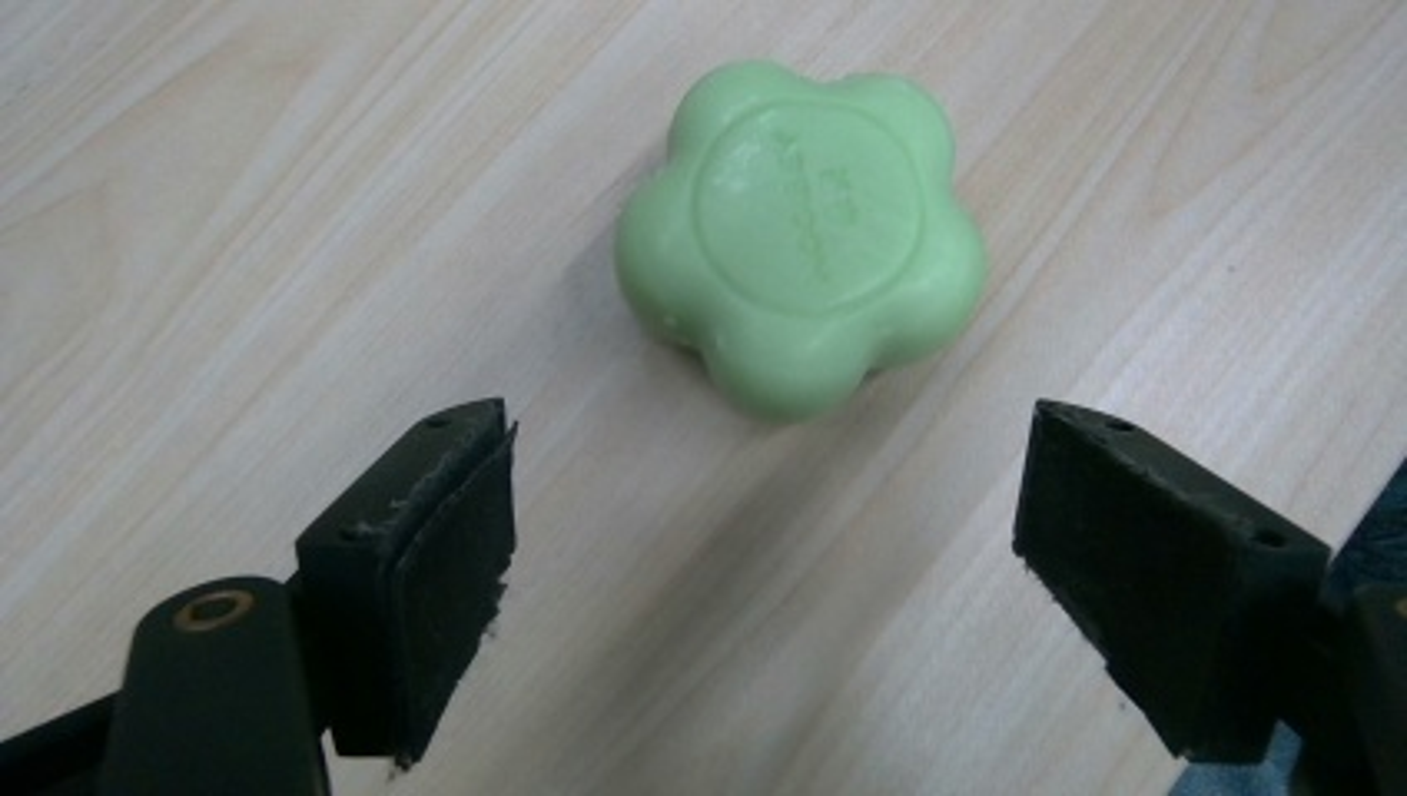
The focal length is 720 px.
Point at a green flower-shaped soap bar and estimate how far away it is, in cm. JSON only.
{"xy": [798, 243], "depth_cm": 11.8}
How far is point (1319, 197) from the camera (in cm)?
15.6
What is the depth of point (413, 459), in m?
0.078
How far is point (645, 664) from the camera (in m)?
0.144
